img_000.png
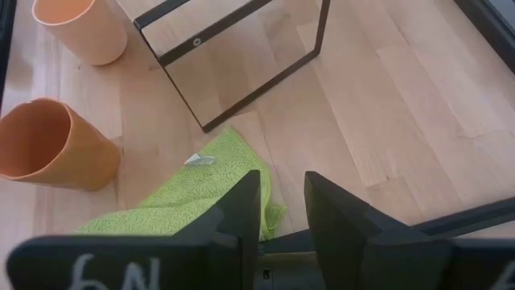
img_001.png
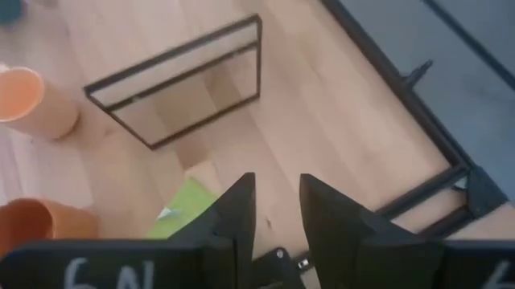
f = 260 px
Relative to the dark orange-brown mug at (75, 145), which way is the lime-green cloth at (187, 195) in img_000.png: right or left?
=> right
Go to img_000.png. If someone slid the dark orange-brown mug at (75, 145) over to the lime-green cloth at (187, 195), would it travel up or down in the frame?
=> down
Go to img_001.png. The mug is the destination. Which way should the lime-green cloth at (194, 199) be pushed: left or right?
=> left
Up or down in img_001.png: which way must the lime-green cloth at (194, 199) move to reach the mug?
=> up
